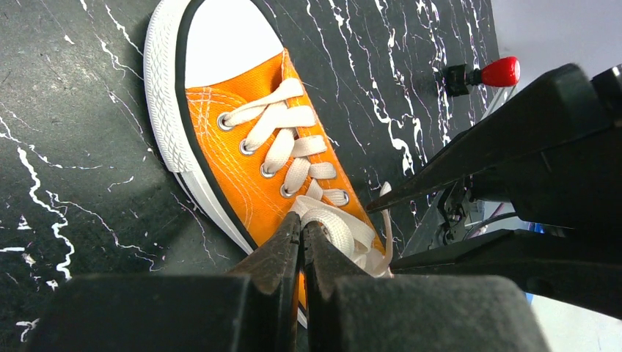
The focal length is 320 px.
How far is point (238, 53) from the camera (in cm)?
15.1
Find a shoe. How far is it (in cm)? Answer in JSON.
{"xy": [247, 152], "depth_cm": 16.5}
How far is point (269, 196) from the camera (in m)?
0.17
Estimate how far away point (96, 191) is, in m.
0.15
